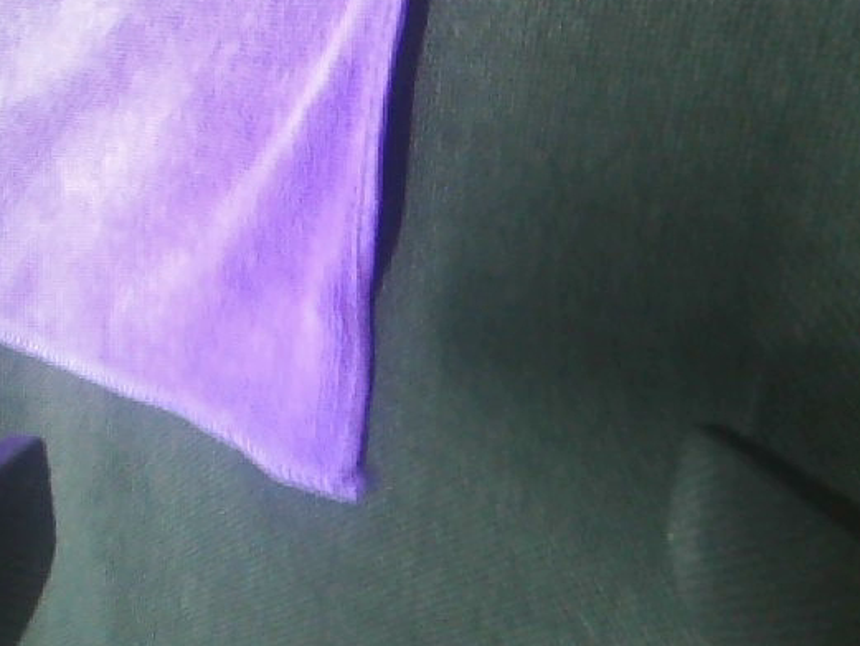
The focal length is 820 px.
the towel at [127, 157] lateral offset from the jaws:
left by 60 millimetres
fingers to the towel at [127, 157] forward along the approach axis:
122 millimetres
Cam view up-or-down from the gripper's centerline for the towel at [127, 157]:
up
